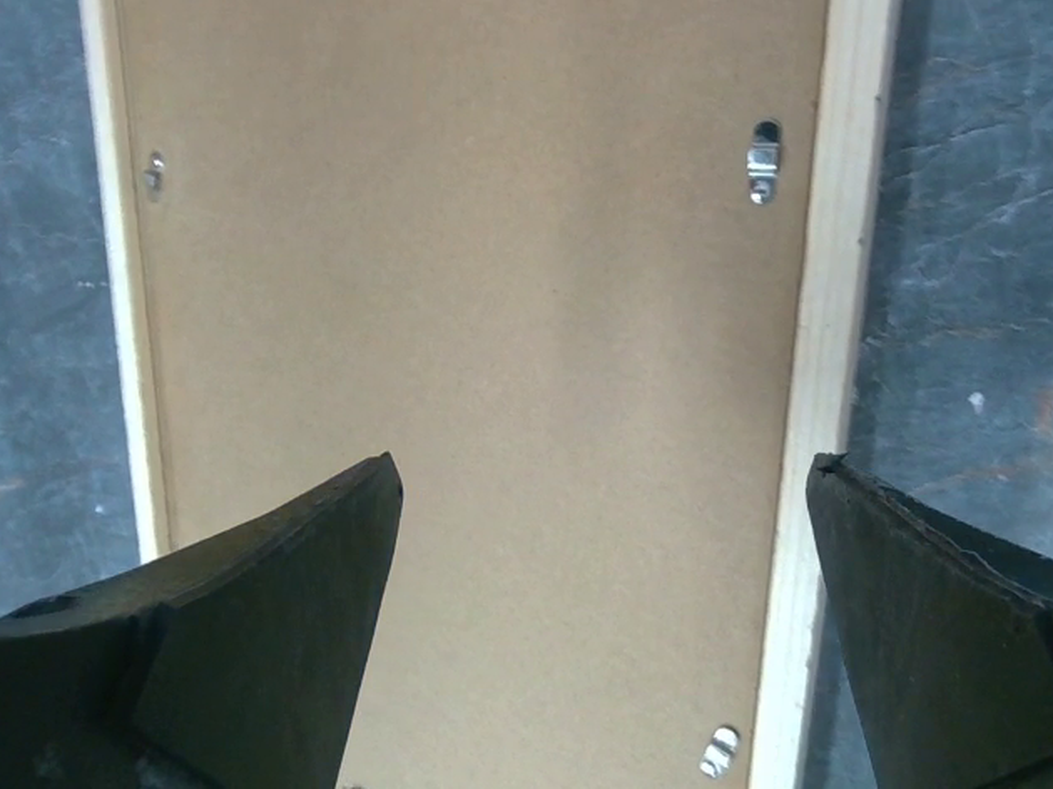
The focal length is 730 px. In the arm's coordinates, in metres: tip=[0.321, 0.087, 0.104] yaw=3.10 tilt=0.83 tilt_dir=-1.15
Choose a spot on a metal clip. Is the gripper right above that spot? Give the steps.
Metal clip: pixel (763, 154)
Going straight down, the gripper lands at: (731, 399)
Gap right in the image: about 0.008 m
Gap up in the image: about 0.074 m
Image right, in the arm's axes = (cos(yaw), sin(yaw)) = (cos(3.10), sin(3.10)) = (-0.999, 0.042)
Image up, in the arm's axes = (-sin(yaw), cos(yaw)) = (-0.042, -0.999)
Move = gap right * image right + gap up * image up = 0.008 * (-0.999, 0.042) + 0.074 * (-0.042, -0.999) = (-0.011, -0.074) m
Goal = tip + move = (0.321, 0.087) + (-0.011, -0.074) = (0.310, 0.013) m
Length of the move = sqrt((-0.011)^2 + (-0.074)^2) = 0.075 m
Lined up (within 0.02 m)? 0.075 >= 0.02, so no
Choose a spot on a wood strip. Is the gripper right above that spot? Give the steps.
Wood strip: pixel (861, 24)
Going straight down, the gripper lands at: (731, 399)
Gap right in the image: about 0.035 m
Gap up in the image: about 0.107 m
Image right, in the arm's axes = (cos(yaw), sin(yaw)) = (cos(3.10), sin(3.10)) = (-0.999, 0.042)
Image up, in the arm's axes = (-sin(yaw), cos(yaw)) = (-0.042, -0.999)
Move = gap right * image right + gap up * image up = 0.035 * (-0.999, 0.042) + 0.107 * (-0.042, -0.999) = (-0.039, -0.105) m
Goal = tip + move = (0.321, 0.087) + (-0.039, -0.105) = (0.282, -0.018) m
Length of the move = sqrt((-0.039)^2 + (-0.105)^2) = 0.112 m
Lined up (within 0.02 m)? 0.112 >= 0.02, so no
